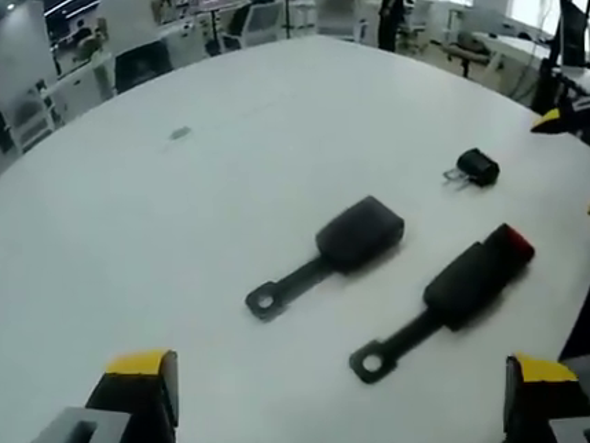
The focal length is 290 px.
Where along the depth axis is point <407, 73>, counting from the camera? [m] Return JSON.
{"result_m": 0.599}
0.21 m: is point <539, 135> farther than that from the camera? Return JSON.
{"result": true}
Between point <539, 135> and point <330, 202>, how far is it? [m] Return JSON.
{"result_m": 0.470}
Does point <400, 127> lie farther from the camera than point <330, 202>? Return JSON.
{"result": true}
